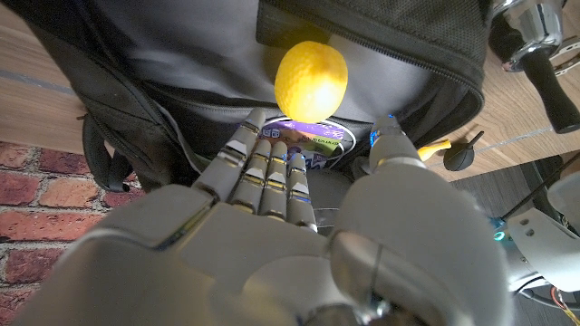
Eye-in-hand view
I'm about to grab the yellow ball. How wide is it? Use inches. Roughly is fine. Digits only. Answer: 2
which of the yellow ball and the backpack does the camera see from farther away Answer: backpack
